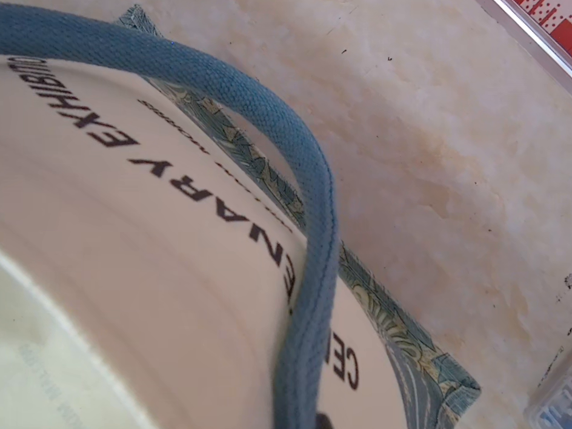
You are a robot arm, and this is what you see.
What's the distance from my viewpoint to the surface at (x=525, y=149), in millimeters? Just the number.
439
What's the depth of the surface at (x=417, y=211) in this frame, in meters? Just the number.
0.395
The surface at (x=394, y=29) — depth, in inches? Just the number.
18.4
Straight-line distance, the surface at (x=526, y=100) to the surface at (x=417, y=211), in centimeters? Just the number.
19.3
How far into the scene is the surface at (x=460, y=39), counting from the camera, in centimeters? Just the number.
47.6
